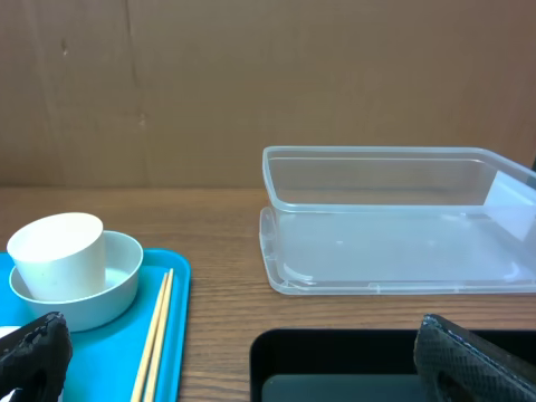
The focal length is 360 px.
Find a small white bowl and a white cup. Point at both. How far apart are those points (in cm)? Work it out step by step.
Small white bowl: at (94, 310), depth: about 32.3 cm
White cup: at (57, 246), depth: about 31.3 cm
Difference across the image: about 6.6 cm
Depth difference = 32.3 - 31.3 = 1.0 cm
Straight-line distance = sqrt(difference across the image^2 + depth difference^2) = sqrt(6.6^2 + 1.0^2) = 6.7 cm
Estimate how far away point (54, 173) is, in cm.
63.1
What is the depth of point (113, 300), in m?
0.33
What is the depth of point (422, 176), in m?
0.51
